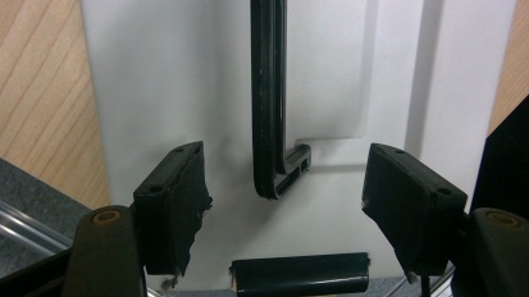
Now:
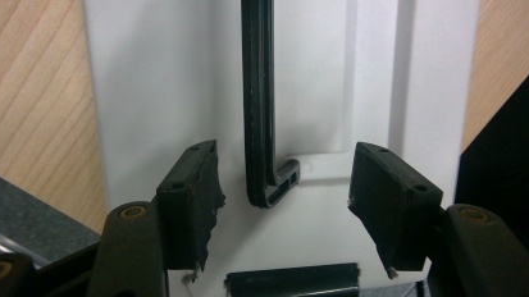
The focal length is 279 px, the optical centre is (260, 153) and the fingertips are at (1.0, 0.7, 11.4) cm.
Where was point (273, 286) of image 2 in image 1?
[280, 274]
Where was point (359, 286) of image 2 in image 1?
[368, 275]
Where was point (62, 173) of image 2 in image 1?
[62, 155]
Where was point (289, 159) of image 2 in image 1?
[299, 145]
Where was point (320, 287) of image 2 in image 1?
[328, 276]
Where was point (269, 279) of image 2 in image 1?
[276, 267]
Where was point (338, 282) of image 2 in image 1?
[347, 271]
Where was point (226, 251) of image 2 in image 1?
[232, 239]
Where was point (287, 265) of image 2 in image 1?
[295, 254]
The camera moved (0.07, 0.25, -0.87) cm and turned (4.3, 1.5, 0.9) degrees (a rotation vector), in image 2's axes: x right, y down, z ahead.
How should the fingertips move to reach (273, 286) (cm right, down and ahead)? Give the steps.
Same point in image 1: (280, 274)
Lens distortion: small
Corrected for the turn = (280, 274) rotated by (-4.3, -1.5, -0.9) degrees = (275, 299)
Disparity in y = 299 - 286 = 13 px
Pixels from centre = 299 - 153 = 146 px
Depth = (focal length * move down - pixels from centre * move ahead) / disparity = (279 * 0.25 - 146 * (-0.87)) / 13 = (69.75 - (-127.02)) / 13 = 196.77 / 13 = 15.1 cm
Right of the camera = (x - centre x) * depth / focal length = (273 - 260) * 15.1 / 279 = 0.7 cm
Down from the camera = (y - centre y) * depth / focal length = (286 - 153) * 15.1 / 279 = 7.2 cm
From the fingertips = (right, down, depth) - fingertips = (0.7, 7.2, 15.1) - (1.0, 0.7, 11.4) = (-0.3, 6.5, 3.7) cm
If I closed now, would that point be between the fingertips? no
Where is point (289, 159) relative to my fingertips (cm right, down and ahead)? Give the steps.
Same point in image 1: (299, 145)
Lens distortion: small
Corrected for the turn = (299, 145) rotated by (-4.3, -1.5, -0.9) degrees = (292, 165)
Disparity in y = 165 - 159 = 6 px, too small to triangulate
Depth by eye ≈ 14.2 cm
Right of the camera = (x - centre x) * depth / focal length = (289 - 260) * 14.2 / 279 = 1.5 cm
Down from the camera = (y - centre y) * depth / focal length = (159 - 153) * 14.2 / 279 = 0.3 cm
From the fingertips = (right, down, depth) - fingertips = (1.5, 0.3, 14.2) - (1.0, 0.7, 11.4) = (0.5, -0.4, 2.8) cm
If I closed now, would that point be between the fingertips? no
